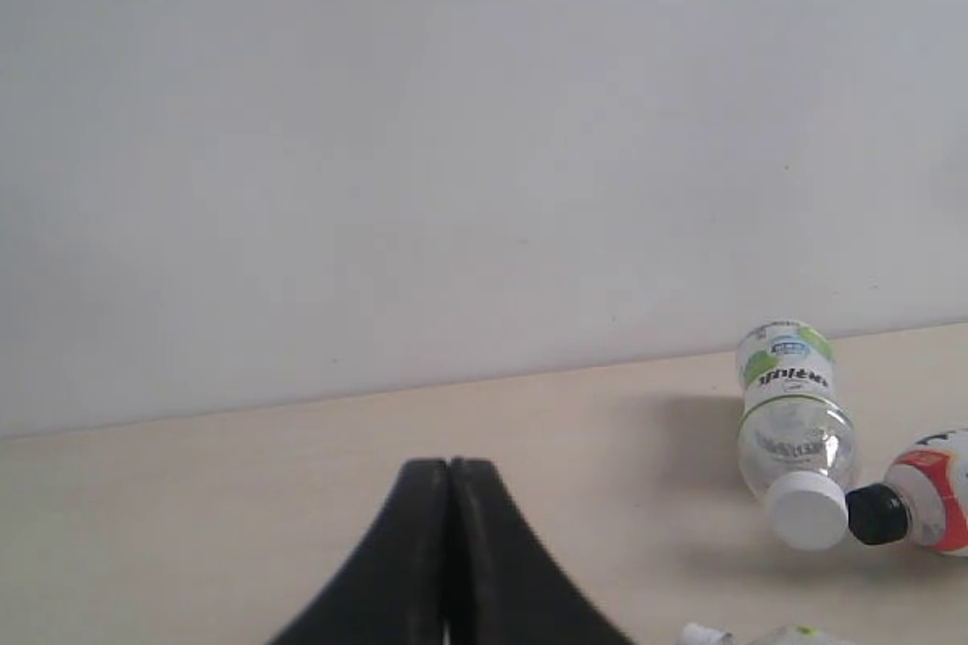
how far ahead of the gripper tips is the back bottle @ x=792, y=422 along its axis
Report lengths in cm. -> Around 30.7 centimeters
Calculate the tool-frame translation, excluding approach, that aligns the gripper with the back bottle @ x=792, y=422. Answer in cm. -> Right 19.6 centimeters and down 15.3 centimeters
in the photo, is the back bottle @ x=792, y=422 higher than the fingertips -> Yes
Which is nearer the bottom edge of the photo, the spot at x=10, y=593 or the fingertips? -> The spot at x=10, y=593
